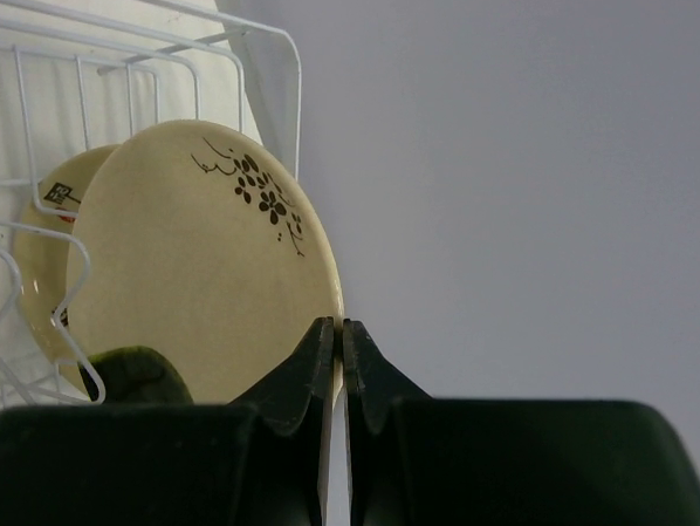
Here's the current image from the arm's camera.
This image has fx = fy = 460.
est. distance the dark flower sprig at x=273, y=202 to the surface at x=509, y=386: 20 inches
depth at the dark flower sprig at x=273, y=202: 6 inches
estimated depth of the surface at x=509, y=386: 23 inches
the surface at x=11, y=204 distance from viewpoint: 9 inches
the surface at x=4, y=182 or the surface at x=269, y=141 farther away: the surface at x=269, y=141
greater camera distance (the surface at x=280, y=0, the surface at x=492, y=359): the surface at x=492, y=359
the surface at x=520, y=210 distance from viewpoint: 15 inches
